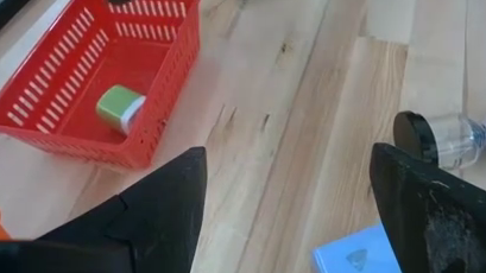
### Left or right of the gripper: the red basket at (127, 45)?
Left.

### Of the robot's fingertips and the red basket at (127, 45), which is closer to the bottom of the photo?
The robot's fingertips.

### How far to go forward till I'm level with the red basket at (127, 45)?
About 258 millimetres.

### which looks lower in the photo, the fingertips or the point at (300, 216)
The point at (300, 216).

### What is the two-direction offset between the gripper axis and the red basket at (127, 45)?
Left: 133 millimetres and down: 23 millimetres.

